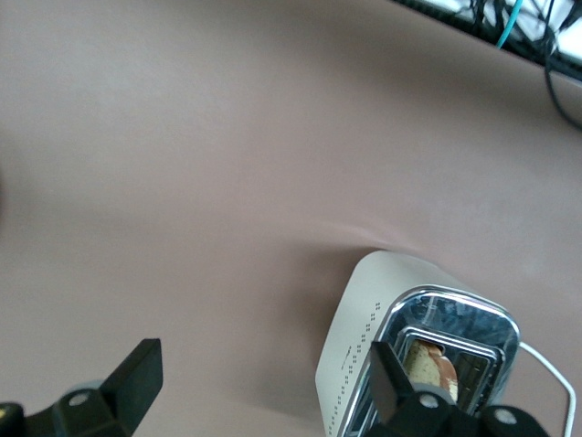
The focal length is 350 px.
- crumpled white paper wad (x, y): not in frame
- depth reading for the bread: 0.350 metres
